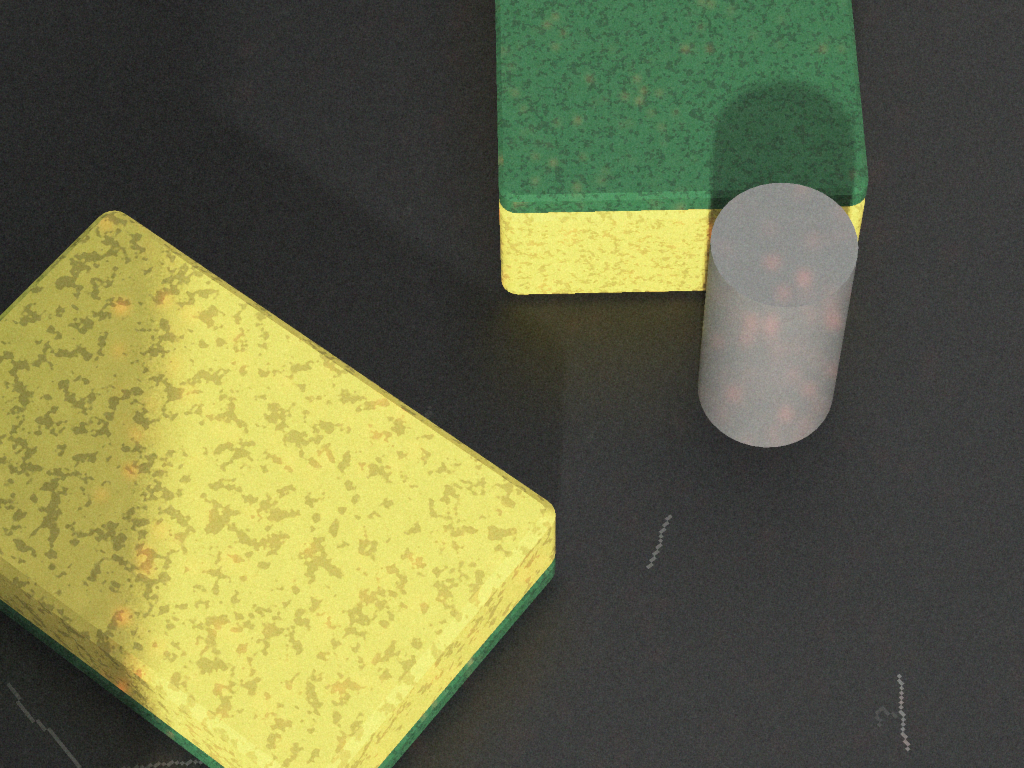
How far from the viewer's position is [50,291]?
557 millimetres

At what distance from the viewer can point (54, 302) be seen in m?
0.556

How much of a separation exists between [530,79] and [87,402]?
0.354 feet

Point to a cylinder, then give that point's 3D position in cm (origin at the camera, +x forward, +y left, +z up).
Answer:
(775, 313), at (52.4, -4.8, 1.3)

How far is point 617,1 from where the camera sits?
22.70 inches

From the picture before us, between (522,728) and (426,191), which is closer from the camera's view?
(522,728)

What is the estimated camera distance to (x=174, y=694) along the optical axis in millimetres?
516

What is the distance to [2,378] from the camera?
0.548 metres

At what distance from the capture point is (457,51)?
617mm

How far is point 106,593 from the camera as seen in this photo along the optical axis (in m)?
0.525

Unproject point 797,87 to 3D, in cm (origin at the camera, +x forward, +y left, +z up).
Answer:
(56.5, -5.6, 5.8)

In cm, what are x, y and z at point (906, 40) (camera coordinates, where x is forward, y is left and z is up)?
(61.7, -8.5, 7.4)

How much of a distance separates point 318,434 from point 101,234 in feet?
0.207

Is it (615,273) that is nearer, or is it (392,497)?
(392,497)

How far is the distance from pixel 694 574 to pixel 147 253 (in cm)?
12.4

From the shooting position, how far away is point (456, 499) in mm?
534

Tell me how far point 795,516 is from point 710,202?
0.208ft
